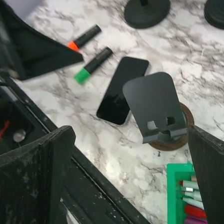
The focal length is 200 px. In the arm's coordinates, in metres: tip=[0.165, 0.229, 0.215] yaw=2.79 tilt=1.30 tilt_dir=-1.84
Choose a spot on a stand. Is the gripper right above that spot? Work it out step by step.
Stand: pixel (156, 103)
Going straight down, the gripper lands at: (168, 164)
Error right in the picture ≈ 0.002 m
Error up in the picture ≈ 0.068 m
Picture right, in the arm's axes = (cos(yaw), sin(yaw)) = (cos(2.79), sin(2.79)) = (-0.939, 0.344)
Picture up, in the arm's axes = (-sin(yaw), cos(yaw)) = (-0.344, -0.939)
Move = error right × picture right + error up × picture up = 0.002 × (-0.939, 0.344) + 0.068 × (-0.344, -0.939) = (-0.025, -0.063) m
Target = tip + move = (0.165, 0.229) + (-0.025, -0.063) = (0.140, 0.166) m
Distance to move = √((-0.025)² + (-0.063)²) = 0.068 m
Lined up (within 0.02 m)? 0.068 ≥ 0.02, so no
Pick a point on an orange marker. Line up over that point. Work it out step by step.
Orange marker: pixel (83, 36)
Going straight down, the gripper lands at: (168, 164)
Error right in the picture ≈ -0.185 m
Error up in the picture ≈ 0.308 m
Picture right, in the arm's axes = (cos(yaw), sin(yaw)) = (cos(2.79), sin(2.79)) = (-0.939, 0.344)
Picture up, in the arm's axes = (-sin(yaw), cos(yaw)) = (-0.344, -0.939)
Move = error right × picture right + error up × picture up = -0.185 × (-0.939, 0.344) + 0.308 × (-0.344, -0.939) = (0.068, -0.353) m
Target = tip + move = (0.165, 0.229) + (0.068, -0.353) = (0.233, -0.124) m
Distance to move = √(0.068² + (-0.353)²) = 0.359 m
Lined up already (within 0.02 m)? 0.359 ≥ 0.02, so no
